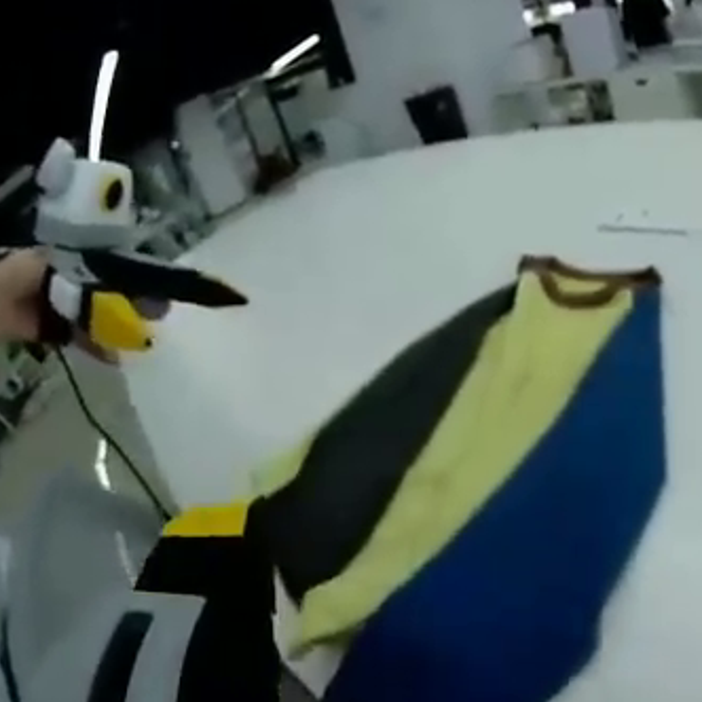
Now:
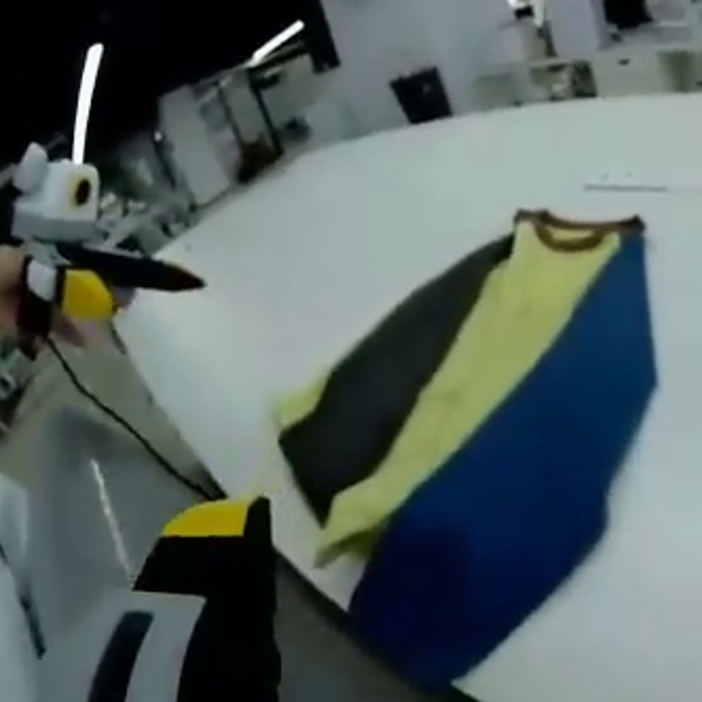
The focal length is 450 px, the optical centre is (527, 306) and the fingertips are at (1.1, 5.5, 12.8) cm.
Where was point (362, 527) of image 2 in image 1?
[334, 630]
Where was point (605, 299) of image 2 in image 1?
[615, 367]
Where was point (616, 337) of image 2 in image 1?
[624, 413]
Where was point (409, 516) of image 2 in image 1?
[387, 619]
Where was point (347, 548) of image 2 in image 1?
[322, 644]
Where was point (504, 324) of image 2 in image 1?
[502, 393]
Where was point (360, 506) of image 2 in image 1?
[332, 608]
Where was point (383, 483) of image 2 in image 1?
[358, 582]
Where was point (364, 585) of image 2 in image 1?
[338, 681]
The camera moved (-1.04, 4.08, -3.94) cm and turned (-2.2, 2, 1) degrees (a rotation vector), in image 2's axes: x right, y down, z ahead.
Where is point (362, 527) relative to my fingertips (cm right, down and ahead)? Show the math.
Match in image 1: (334, 630)
Lens distortion: too large to triangulate
Depth by eye ~ 22.6 cm
Right of the camera ~ -9.6 cm
Down from the camera ~ 12.8 cm
Offset = (right, down, depth) - fingertips = (-9.6, 12.8, 22.6) - (1.1, 5.5, 12.8) = (-10.7, 7.3, 9.8) cm
Between the fingers? no
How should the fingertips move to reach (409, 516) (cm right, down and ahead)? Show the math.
Match in image 1: (387, 619)
Lens distortion: too large to triangulate
Depth by eye ~ 22.9 cm
Right of the camera ~ -6.7 cm
Down from the camera ~ 11.9 cm
Offset = (right, down, depth) - fingertips = (-6.7, 11.9, 22.9) - (1.1, 5.5, 12.8) = (-7.8, 6.4, 10.1) cm
Between the fingers? no
